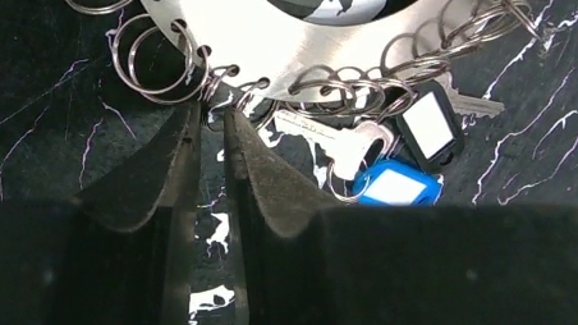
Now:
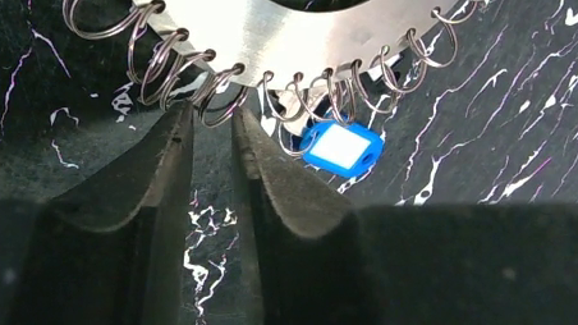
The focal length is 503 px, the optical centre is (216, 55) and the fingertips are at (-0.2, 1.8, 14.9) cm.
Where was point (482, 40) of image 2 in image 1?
[545, 84]
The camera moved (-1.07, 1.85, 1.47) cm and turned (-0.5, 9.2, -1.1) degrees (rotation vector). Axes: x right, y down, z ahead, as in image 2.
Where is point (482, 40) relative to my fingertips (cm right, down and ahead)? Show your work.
Match in image 1: (545, 84)
Lens distortion: small
With the camera's turn undone = (545, 84) rotated by (0.5, -9.2, 1.1) degrees = (439, 82)
Parallax in x = 439 − 482 = -43 px
Pixels from centre = 439 − 216 = 223 px
Depth = (focal length × move right − pixels from centre × move ahead) / parallax = (503 × (-1.07) − 223 × 1.47) / (-43) = (-538.21 − 327.81) / (-43) = -866.02 / (-43) = 20.1 cm
Right of the camera = (x − centre x) × depth / focal length = (482 − 216) × 20.1 / 503 = 10.6 cm
Down from the camera = (y − centre y) × depth / focal length = (40 − 55) × 20.1 / 503 = -0.6 cm
Offset = (right, down, depth) − fingertips = (10.6, -0.6, 20.1) − (-0.2, 1.8, 14.9) = (10.8, -2.4, 5.2) cm
Is that point where the fingertips would close? no
